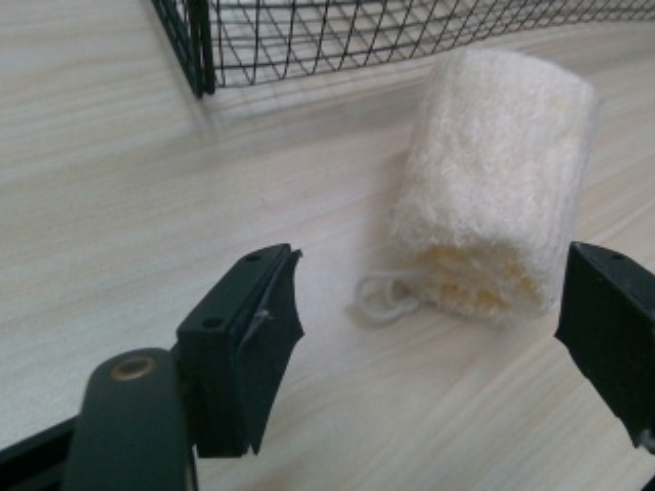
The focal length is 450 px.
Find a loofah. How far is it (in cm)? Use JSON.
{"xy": [496, 185], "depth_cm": 12.6}
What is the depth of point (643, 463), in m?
0.165
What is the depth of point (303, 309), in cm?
15.6
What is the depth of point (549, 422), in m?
0.162
